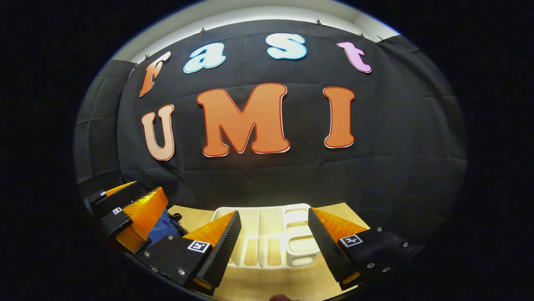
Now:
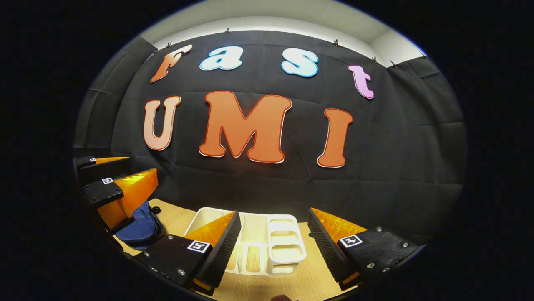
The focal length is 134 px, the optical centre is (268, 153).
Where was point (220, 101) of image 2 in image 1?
[213, 100]
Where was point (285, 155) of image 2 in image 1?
[291, 142]
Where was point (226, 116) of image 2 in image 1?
[222, 114]
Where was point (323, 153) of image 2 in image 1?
[330, 134]
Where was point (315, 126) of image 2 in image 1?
[316, 107]
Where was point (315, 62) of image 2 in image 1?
[302, 44]
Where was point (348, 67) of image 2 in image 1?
[338, 44]
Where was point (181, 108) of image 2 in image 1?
[176, 115]
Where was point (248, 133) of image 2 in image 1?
[248, 127]
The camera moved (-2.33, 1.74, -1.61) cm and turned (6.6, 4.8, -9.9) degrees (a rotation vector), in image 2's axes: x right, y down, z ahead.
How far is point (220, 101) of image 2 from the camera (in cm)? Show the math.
Same point in image 1: (213, 100)
Lens distortion: too large to triangulate
Depth by eye ≈ 48.5 cm
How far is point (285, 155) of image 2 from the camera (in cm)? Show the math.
Same point in image 1: (291, 142)
Lens distortion: small
Corrected for the turn = (291, 142) rotated by (-6.6, -4.8, 9.9) degrees = (280, 161)
Shift in y = 161 − 155 = 6 px, too small to triangulate
Depth by eye ≈ 54.4 cm
